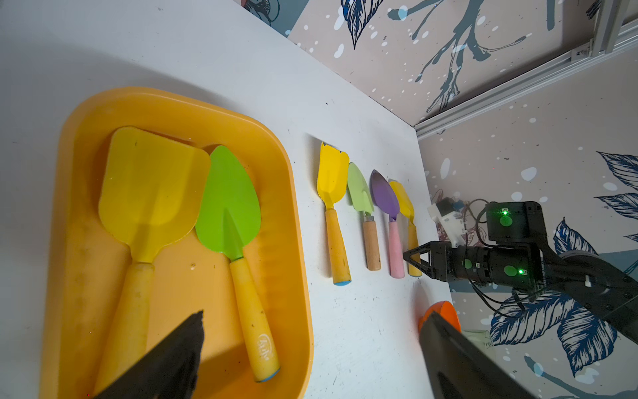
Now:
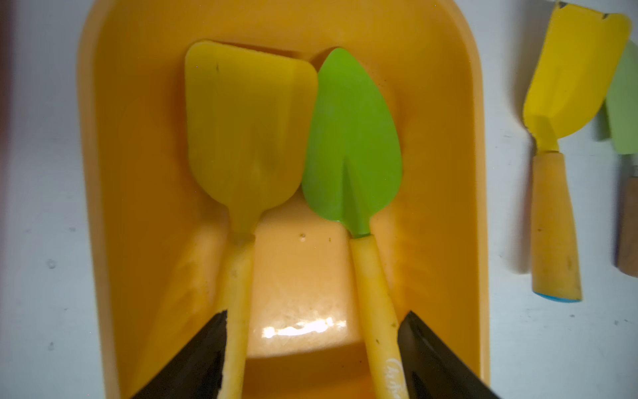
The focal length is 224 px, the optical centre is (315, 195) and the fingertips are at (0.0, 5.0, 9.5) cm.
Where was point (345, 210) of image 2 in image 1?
[226, 244]
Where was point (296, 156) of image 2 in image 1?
[193, 206]
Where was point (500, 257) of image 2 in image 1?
[318, 269]
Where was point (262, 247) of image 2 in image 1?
[159, 275]
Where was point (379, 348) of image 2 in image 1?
[253, 330]
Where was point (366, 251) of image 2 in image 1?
[241, 267]
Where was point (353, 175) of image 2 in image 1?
[230, 220]
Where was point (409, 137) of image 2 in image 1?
[264, 199]
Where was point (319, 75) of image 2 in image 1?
[210, 157]
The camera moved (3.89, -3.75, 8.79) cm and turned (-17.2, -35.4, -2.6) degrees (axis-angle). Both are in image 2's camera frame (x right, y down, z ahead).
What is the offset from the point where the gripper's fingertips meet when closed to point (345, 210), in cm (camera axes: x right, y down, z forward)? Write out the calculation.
Same point in image 1: (226, 244)
Lens distortion: small, but non-square pixels can throw off triangulation
Depth by eye ≈ 15.0 cm
Right of the camera = (x - centre x) · depth / focal length = (345 - 315) · 15.0 / 224 = 2.0 cm
Down from the camera = (y - centre y) · depth / focal length = (210 - 195) · 15.0 / 224 = 1.0 cm
From the fingertips = (right, down, depth) - fingertips = (2.0, 1.0, 15.0) - (0.0, 5.0, 9.5) = (2.0, -4.0, 5.5) cm
Between the fingers? no
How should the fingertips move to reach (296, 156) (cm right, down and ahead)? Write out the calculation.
Same point in image 1: (193, 206)
Lens distortion: small
With the camera's turn undone = (193, 206) rotated by (17.2, 35.4, 2.6) degrees = (343, 136)
Parallax in x = 343 - 296 = 47 px
Pixels from centre = 343 - 315 = 28 px
Depth = (focal length · move right - pixels from centre · move ahead) / parallax = (224 · 3.89 - 28 · 8.79) / 47 = (871.36 - 246.12) / 47 = 625.24 / 47 = 13.3 cm
Right of the camera = (x - centre x) · depth / focal length = (296 - 315) · 13.3 / 224 = -1.1 cm
Down from the camera = (y - centre y) · depth / focal length = (156 - 195) · 13.3 / 224 = -2.3 cm
From the fingertips = (right, down, depth) - fingertips = (-1.1, -2.3, 13.3) - (0.0, 5.0, 9.5) = (-1.1, -7.3, 3.8) cm
Between the fingers? no
